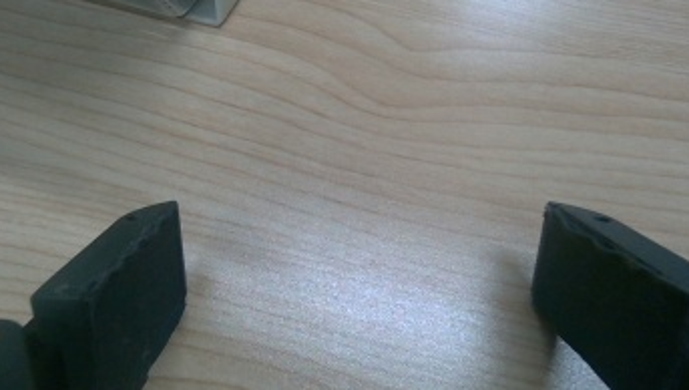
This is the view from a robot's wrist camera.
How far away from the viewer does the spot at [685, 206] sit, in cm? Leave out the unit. 12.1
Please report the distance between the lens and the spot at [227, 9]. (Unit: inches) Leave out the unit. 5.7
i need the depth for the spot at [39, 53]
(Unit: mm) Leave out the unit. 137
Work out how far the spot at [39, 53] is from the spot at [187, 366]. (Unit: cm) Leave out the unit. 11.4
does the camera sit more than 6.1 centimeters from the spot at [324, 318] yes
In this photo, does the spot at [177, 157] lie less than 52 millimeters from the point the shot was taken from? no
